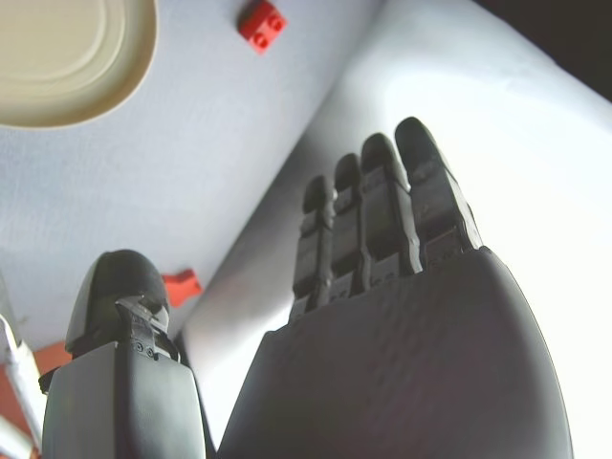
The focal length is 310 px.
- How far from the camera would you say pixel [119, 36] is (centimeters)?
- Depth: 21.5 centimeters.
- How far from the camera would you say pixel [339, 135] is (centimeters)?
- Depth: 54.2 centimeters.
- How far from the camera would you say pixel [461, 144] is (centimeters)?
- Depth: 46.0 centimeters.
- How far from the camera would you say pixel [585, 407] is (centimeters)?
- Depth: 33.9 centimeters.
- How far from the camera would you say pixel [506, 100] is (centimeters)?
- Depth: 44.0 centimeters.
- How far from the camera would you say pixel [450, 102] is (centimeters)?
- Depth: 47.2 centimeters.
